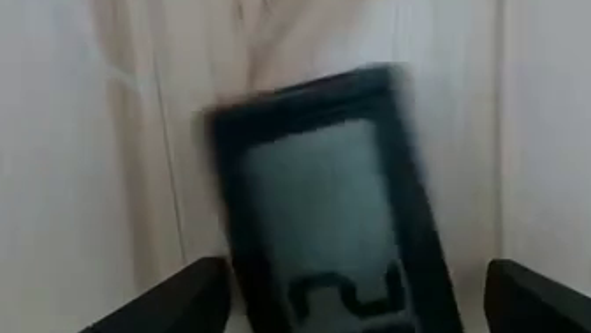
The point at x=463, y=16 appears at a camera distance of 11 centimetres.
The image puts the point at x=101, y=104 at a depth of 11 centimetres.
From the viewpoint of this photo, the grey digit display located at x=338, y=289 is 10 centimetres away.
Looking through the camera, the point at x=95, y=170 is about 11 centimetres away.
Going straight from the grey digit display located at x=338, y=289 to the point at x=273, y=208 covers 2 centimetres.
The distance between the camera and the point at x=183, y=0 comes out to 11 centimetres.
